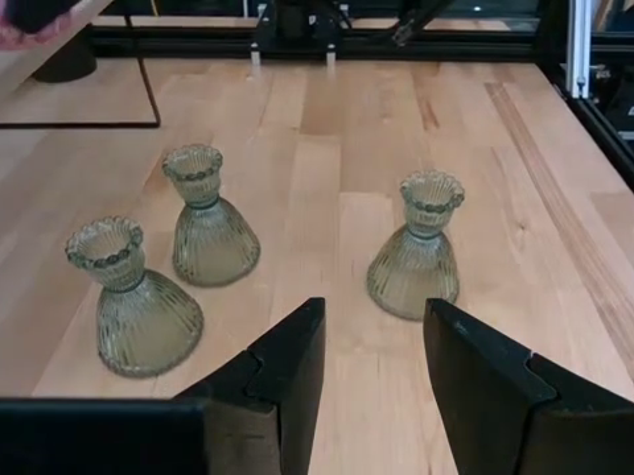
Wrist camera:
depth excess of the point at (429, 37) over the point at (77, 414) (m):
0.587
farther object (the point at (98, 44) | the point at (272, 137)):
point at (98, 44)
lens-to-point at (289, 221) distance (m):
0.381
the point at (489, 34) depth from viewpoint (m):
0.627
